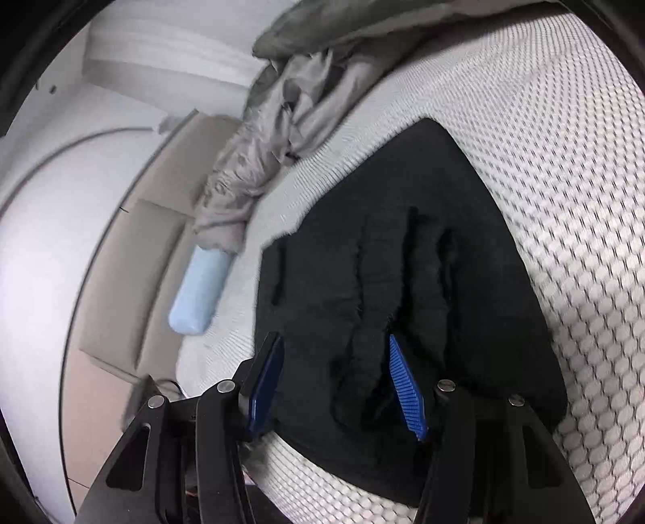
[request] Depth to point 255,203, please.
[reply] Approx. 0.858 m.
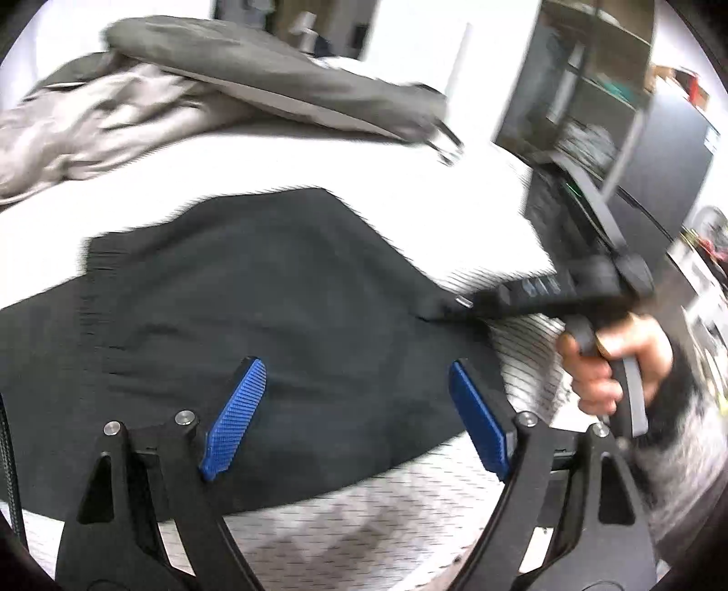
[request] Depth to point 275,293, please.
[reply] Approx. 0.237 m.
